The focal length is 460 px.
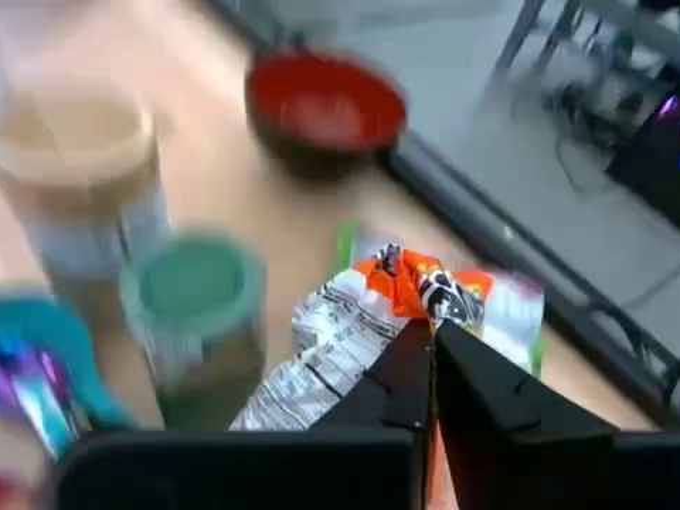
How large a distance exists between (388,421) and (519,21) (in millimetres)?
2841

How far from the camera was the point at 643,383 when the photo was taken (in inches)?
10.88

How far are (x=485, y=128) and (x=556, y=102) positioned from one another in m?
0.644

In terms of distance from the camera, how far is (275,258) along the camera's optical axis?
314 mm

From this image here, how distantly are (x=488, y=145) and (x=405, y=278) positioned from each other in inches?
81.54

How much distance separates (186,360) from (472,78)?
8.448ft

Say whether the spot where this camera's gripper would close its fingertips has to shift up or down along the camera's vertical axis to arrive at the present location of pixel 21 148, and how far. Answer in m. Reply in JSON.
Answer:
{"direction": "up", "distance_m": 0.061}

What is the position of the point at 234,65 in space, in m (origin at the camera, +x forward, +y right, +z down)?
(0.448, -0.099, -0.180)

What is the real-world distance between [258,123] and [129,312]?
0.614 ft

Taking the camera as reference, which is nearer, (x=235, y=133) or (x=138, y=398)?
(x=138, y=398)

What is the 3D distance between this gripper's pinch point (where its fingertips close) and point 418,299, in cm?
1.7

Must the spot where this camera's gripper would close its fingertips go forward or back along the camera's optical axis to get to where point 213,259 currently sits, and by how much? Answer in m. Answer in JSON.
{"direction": "forward", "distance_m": 0.062}

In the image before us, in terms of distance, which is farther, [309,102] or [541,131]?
[541,131]

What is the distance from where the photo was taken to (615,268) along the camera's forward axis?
165.9 centimetres

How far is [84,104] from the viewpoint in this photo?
0.673ft

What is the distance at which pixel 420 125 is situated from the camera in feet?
6.614

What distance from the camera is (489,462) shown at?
0.063 m

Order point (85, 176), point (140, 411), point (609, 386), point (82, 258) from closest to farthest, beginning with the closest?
point (85, 176), point (82, 258), point (140, 411), point (609, 386)

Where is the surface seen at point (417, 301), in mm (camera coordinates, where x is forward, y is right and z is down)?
(123, 21, 12)

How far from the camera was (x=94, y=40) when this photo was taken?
427 millimetres

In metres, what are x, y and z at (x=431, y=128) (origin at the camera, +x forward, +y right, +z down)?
(2.018, 0.412, -0.566)

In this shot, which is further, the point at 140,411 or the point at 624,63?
the point at 624,63

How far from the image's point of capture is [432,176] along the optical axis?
35.8cm

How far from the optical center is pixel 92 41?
1.403 feet

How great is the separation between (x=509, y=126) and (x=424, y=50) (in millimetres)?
705

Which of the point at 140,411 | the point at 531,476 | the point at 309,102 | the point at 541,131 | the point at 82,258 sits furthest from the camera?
the point at 541,131

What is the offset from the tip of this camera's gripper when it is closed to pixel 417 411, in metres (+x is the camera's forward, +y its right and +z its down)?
(-0.045, -0.011, 0.002)
